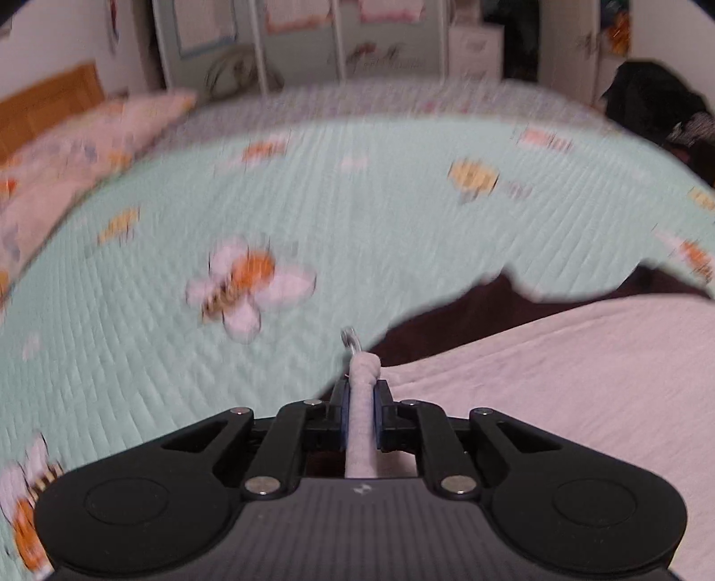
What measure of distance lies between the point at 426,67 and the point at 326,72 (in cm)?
66.7

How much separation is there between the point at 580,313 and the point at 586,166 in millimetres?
424

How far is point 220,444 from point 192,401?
6.71 inches

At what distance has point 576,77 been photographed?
1.727 m

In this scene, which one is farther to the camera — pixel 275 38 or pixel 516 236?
pixel 275 38

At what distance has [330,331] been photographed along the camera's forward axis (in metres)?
0.250

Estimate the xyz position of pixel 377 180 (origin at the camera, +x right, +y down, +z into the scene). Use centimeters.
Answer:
(2.1, -17.1, 42.5)

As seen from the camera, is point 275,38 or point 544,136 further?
point 275,38

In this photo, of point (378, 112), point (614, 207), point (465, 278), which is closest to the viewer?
point (465, 278)

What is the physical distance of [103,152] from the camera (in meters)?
0.675

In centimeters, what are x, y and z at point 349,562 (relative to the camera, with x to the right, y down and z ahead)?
(-0.2, 3.8, 3.9)

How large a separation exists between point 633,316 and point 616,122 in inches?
65.00

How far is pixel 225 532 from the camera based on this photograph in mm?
43

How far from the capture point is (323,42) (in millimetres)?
1629

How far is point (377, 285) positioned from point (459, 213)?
0.490 ft

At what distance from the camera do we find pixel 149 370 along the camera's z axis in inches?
9.23

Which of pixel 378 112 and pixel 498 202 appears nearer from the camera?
pixel 498 202

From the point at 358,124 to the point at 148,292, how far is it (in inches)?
21.60

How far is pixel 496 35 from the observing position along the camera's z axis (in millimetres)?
1555

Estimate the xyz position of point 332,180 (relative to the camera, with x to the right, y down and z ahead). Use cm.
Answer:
(-4.1, -17.5, 43.6)

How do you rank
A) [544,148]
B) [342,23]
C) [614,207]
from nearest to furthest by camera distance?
[614,207] → [544,148] → [342,23]

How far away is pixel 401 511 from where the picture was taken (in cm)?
5.2

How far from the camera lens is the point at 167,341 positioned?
0.257 meters
